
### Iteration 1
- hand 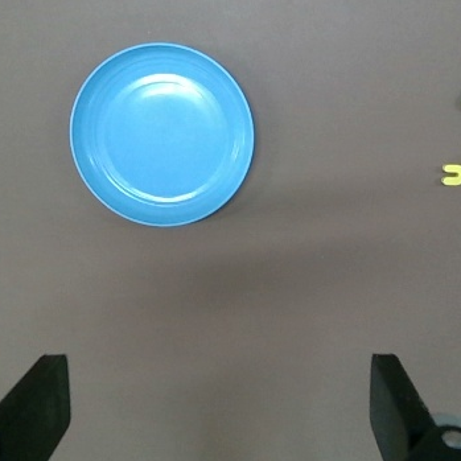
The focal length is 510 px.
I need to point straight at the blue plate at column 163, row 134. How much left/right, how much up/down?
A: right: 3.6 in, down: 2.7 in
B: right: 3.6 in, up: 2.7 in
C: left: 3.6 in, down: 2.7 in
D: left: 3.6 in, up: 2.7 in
D


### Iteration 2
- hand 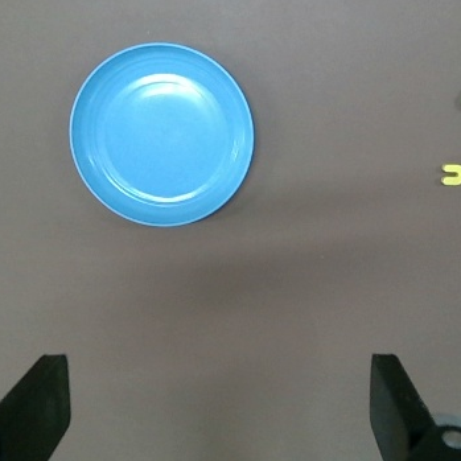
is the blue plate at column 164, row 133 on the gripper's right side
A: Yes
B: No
B


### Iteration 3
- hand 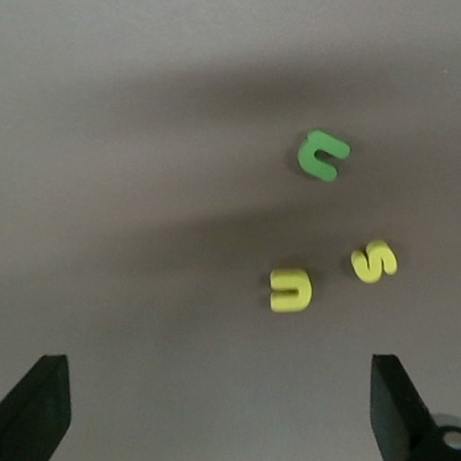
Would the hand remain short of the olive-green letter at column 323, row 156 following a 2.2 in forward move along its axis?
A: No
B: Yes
B

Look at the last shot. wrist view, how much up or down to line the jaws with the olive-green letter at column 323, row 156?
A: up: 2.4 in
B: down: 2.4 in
A

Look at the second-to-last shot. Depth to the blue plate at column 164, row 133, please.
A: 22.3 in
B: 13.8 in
A

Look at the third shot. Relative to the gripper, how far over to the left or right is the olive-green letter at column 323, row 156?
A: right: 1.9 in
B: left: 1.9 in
A

